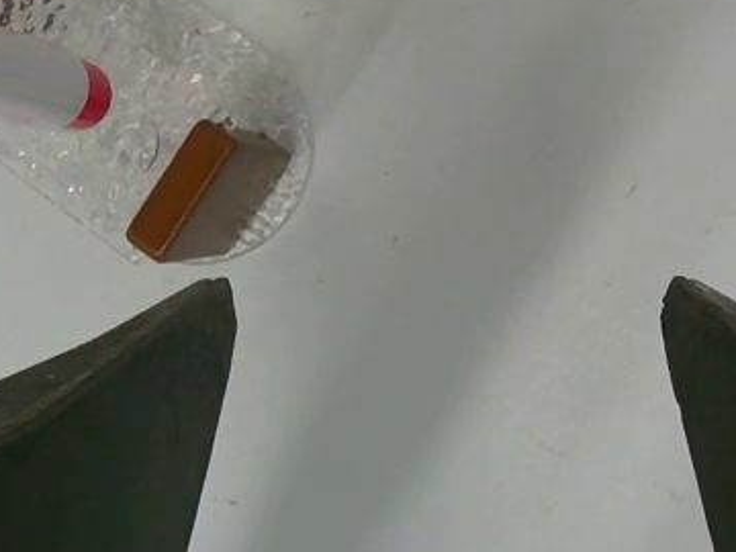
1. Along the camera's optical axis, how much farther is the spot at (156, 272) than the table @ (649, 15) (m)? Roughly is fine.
around 0.06 m
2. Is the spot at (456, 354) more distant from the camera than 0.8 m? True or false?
false
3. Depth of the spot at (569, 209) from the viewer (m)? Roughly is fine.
around 0.37 m
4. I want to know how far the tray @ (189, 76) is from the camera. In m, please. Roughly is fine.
around 0.41 m
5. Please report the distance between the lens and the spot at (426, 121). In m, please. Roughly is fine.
around 0.39 m
